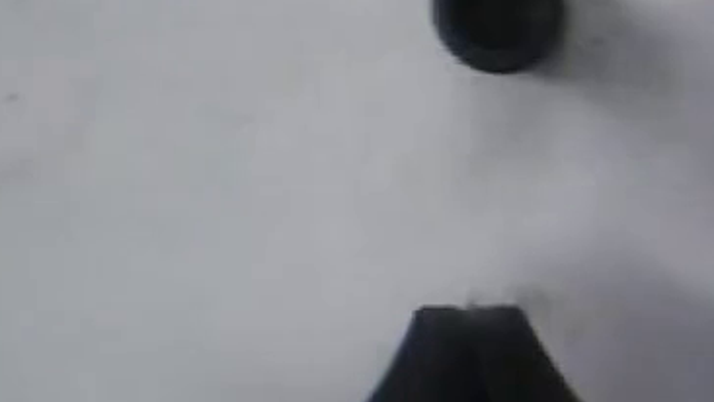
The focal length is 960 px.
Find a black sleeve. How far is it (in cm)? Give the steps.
Location: (498, 4)
Edge pixels: (432, 6), (566, 6)
Span in the image = 566 − 432 = 134 px
True span ≈ 1.8 cm
Distance from the camera = focal length × true span / span in the image = 960 × 1.8 / 134 = 12.9 cm
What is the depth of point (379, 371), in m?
0.162
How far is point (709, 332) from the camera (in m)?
0.155
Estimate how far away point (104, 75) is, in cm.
16.3
